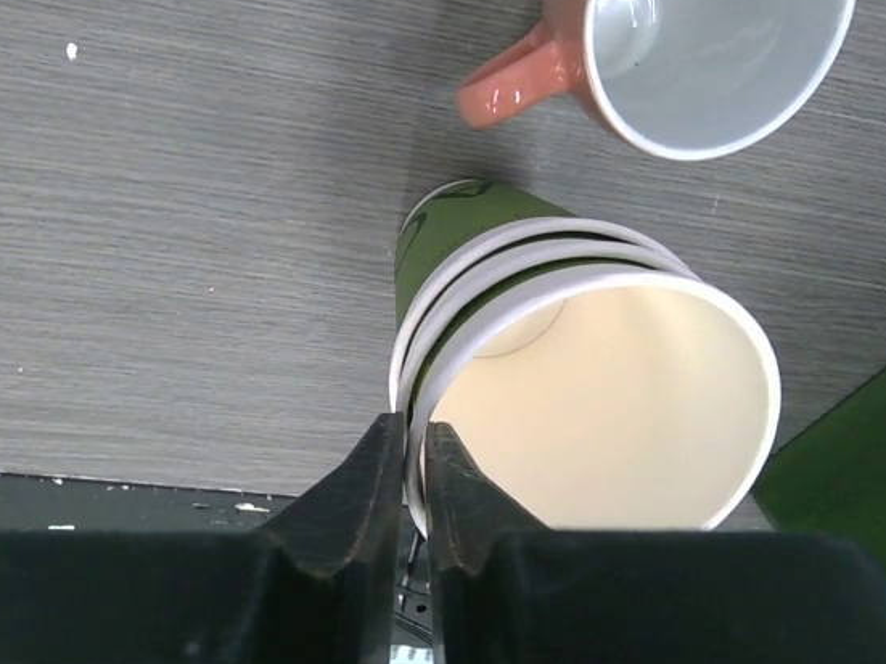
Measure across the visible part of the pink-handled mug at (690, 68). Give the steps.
Actual size ≈ 9.7 cm
Endpoints: (479, 68), (828, 68)
Size in the image = 828 − 479 = 349 px
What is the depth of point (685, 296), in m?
0.144
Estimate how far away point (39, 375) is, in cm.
27.4
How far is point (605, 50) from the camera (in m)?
0.232
